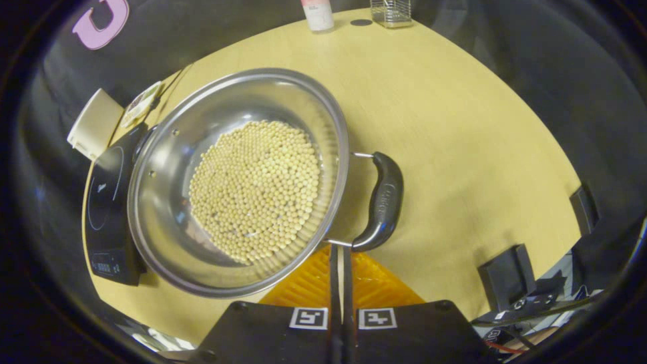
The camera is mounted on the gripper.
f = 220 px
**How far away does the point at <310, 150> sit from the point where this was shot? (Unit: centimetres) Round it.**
Around 23 cm

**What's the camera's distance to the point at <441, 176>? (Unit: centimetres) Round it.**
Around 20 cm

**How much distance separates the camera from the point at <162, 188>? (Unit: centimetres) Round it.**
Around 24 cm

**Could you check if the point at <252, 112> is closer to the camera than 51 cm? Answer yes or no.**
Yes

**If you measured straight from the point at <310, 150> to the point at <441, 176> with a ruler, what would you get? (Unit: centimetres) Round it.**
Around 15 cm

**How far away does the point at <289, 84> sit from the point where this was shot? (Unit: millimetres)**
Around 215 mm

